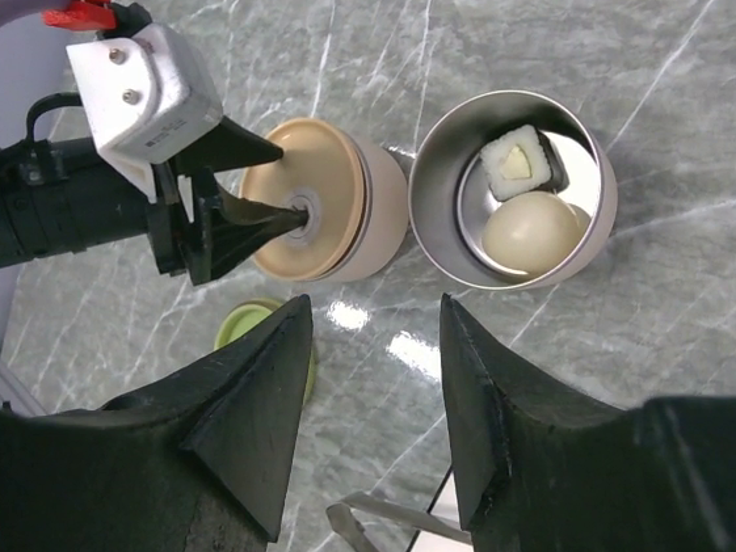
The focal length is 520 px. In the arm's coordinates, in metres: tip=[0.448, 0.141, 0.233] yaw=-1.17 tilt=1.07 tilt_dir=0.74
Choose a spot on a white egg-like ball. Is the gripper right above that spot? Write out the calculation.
White egg-like ball: at (531, 231)
Where the gripper would land: (567, 301)
Gap right in the image ≈ -0.008 m
Gap up in the image ≈ 0.041 m
Image right, in the arm's axes = (cos(yaw), sin(yaw)) = (cos(-1.17), sin(-1.17)) = (0.390, -0.921)
Image up, in the arm's axes = (-sin(yaw), cos(yaw)) = (0.921, 0.390)
Move = gap right * image right + gap up * image up = -0.008 * (0.390, -0.921) + 0.041 * (0.921, 0.390) = (0.035, 0.023) m
Target = tip + move = (0.448, 0.141) + (0.035, 0.023) = (0.483, 0.164) m
Distance to move = sqrt(0.035^2 + 0.023^2) = 0.042 m
Lined up (within 0.02 m)? 0.042 >= 0.02, so no
